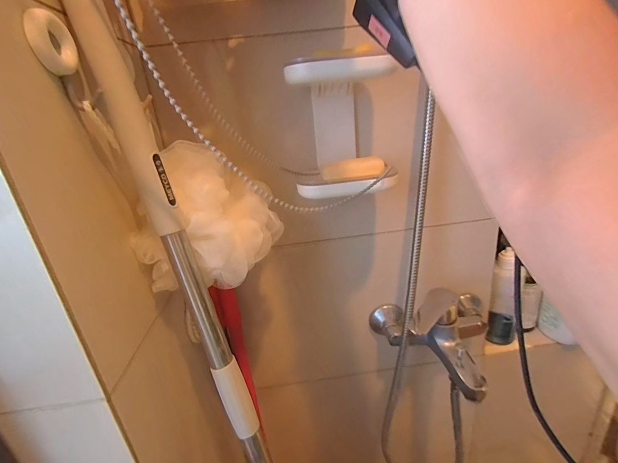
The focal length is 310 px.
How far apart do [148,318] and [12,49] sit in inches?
9.96

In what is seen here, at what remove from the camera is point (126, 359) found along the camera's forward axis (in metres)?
0.289

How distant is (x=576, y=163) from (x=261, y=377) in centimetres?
60.5

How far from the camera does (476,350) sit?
624 mm

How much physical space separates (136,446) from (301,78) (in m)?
0.401

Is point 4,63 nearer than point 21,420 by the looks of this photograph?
Yes

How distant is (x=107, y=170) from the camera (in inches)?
11.52

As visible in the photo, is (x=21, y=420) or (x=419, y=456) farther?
(x=419, y=456)

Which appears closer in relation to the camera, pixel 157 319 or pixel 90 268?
pixel 90 268

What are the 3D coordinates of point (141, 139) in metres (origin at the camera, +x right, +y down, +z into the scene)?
(-0.149, -0.082, 0.277)

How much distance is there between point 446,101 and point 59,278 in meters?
0.286

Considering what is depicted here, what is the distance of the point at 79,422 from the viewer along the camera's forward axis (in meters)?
0.334

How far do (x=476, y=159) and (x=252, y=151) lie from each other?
0.229 m

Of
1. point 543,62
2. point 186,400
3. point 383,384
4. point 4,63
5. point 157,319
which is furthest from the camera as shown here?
point 383,384

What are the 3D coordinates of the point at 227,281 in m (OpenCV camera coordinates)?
(-0.091, 0.055, 0.345)

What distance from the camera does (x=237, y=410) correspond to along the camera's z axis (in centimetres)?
35.1

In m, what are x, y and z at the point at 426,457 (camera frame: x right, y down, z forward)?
(0.258, 0.497, 0.686)

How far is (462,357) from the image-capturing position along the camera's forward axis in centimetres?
47.7

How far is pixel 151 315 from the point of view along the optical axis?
1.128ft

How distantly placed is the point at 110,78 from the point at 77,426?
1.153 ft

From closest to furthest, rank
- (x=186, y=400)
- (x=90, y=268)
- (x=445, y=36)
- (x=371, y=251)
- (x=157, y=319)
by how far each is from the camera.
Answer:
1. (x=445, y=36)
2. (x=90, y=268)
3. (x=157, y=319)
4. (x=186, y=400)
5. (x=371, y=251)

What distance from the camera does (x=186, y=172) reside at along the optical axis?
12.43 inches

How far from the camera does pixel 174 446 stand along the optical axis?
360 millimetres
